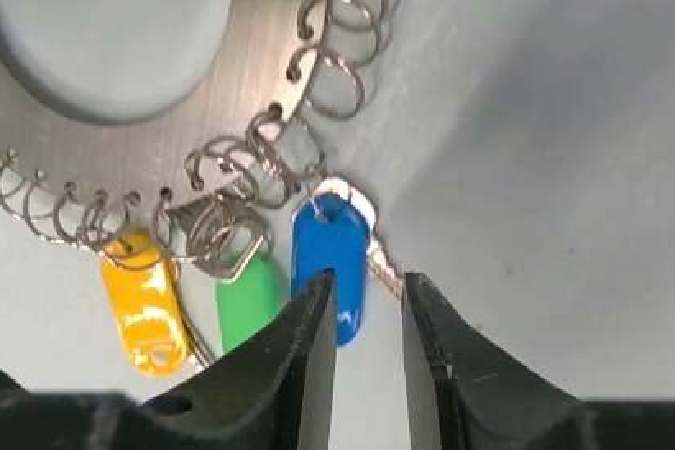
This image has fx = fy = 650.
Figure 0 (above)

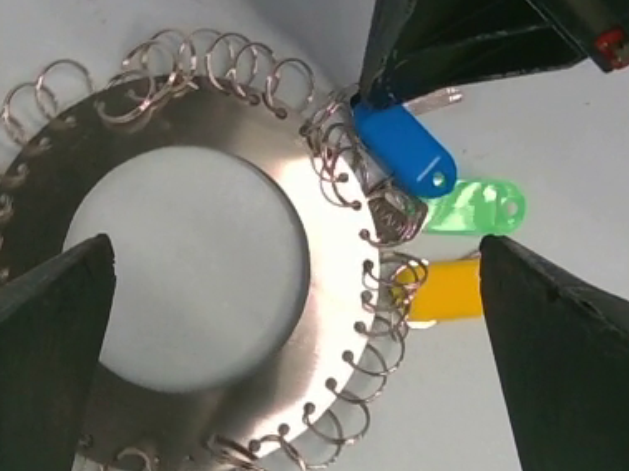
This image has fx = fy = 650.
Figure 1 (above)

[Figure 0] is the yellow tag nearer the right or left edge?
left

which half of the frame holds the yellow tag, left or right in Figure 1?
right

